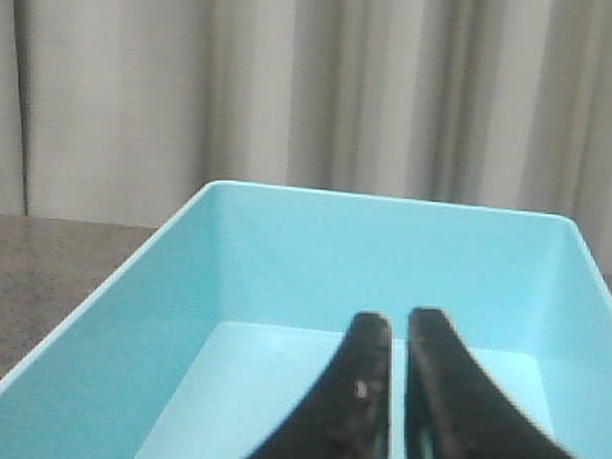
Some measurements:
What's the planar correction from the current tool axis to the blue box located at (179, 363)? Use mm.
It's 119 millimeters to the left and 172 millimeters down in the gripper's frame.

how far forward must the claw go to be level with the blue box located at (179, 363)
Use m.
Roughly 0.272 meters ahead of the tips.

